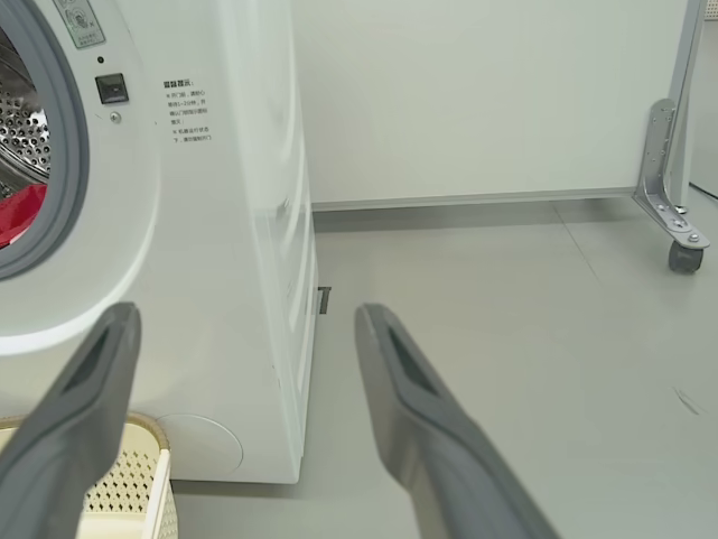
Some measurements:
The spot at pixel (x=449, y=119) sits 90.4 centimeters from the camera.
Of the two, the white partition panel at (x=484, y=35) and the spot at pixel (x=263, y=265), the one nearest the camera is the spot at pixel (x=263, y=265).
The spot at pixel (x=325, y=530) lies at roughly 52.1 centimeters from the camera.
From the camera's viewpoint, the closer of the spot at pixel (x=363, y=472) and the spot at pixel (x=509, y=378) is the spot at pixel (x=363, y=472).
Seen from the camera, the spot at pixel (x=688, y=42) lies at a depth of 86.5 centimeters.
